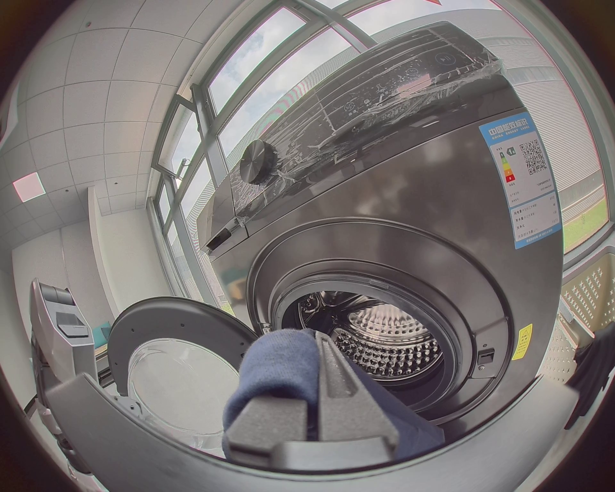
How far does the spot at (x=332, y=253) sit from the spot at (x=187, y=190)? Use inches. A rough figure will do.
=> Around 105 in
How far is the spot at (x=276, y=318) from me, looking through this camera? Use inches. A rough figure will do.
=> Around 12 in
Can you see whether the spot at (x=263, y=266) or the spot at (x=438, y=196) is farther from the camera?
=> The spot at (x=263, y=266)
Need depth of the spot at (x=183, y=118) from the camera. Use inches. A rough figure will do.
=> Around 59 in
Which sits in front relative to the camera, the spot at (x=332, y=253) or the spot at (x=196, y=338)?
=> The spot at (x=332, y=253)
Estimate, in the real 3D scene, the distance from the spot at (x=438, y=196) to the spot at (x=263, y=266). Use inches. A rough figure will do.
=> Around 10 in
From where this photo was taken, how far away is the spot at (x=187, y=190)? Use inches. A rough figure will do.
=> Around 79 in
